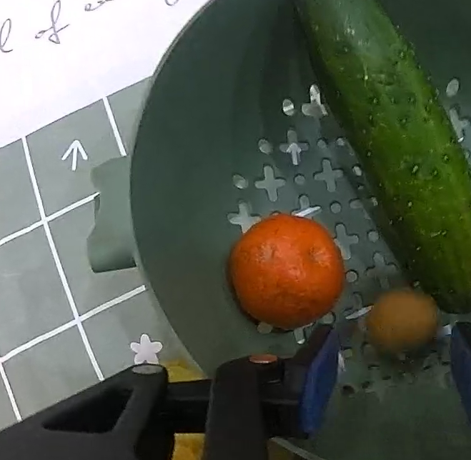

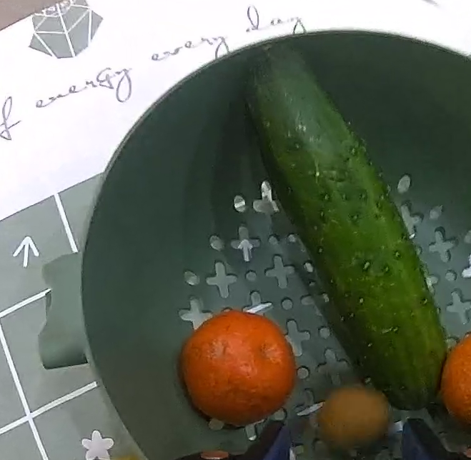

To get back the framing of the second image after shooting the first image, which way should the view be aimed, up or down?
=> Up
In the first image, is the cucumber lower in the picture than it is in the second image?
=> No
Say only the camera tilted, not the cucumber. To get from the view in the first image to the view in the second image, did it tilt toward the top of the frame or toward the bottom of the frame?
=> Toward the top of the frame
